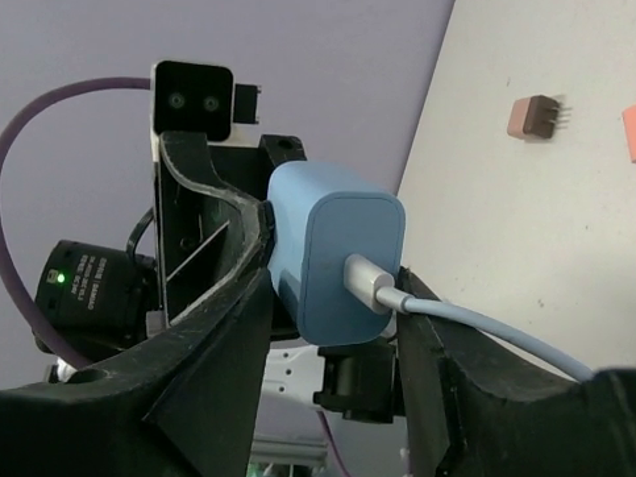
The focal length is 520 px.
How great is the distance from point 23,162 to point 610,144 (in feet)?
2.28

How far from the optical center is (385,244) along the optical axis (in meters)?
0.14

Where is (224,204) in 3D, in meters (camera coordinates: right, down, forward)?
(-0.034, -0.012, 0.191)

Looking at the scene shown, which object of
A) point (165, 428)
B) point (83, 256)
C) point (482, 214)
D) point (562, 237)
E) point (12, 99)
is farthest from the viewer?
point (12, 99)

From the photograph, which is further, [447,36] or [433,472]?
[447,36]

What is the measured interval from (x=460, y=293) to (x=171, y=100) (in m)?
0.44

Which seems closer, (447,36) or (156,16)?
(156,16)

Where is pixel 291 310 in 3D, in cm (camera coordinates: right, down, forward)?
(-0.7, 1.9, 14.1)

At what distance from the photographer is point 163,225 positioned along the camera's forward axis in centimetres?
22.8

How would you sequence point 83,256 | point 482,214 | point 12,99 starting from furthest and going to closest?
1. point 12,99
2. point 482,214
3. point 83,256

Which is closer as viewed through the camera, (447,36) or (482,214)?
(482,214)

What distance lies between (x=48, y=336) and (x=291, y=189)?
0.19 metres

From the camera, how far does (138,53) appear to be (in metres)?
0.71

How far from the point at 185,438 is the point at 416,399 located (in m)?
0.04

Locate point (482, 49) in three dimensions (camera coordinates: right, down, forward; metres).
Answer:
(0.225, -0.258, 0.683)

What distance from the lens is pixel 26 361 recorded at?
0.75m

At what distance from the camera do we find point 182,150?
0.24m

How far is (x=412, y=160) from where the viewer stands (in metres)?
0.82

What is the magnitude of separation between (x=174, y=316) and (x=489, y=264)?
1.427 feet

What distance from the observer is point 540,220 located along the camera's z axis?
19.78 inches

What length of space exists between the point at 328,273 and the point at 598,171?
401mm

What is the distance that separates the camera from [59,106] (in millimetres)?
692

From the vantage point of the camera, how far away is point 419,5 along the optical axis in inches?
31.21
